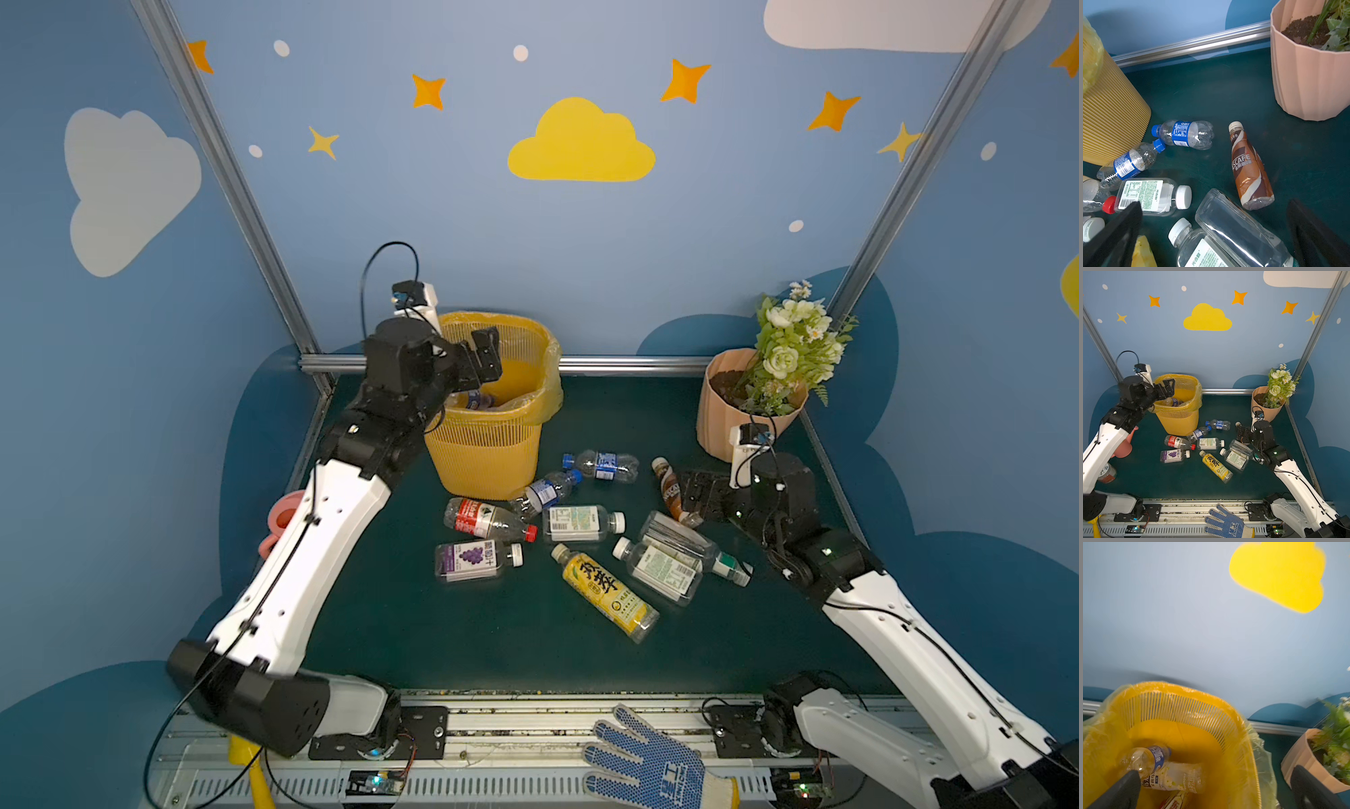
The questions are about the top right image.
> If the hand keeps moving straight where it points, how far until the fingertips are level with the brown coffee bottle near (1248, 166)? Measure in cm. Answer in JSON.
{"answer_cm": 13.9}
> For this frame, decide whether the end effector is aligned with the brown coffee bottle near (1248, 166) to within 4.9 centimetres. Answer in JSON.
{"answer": false}
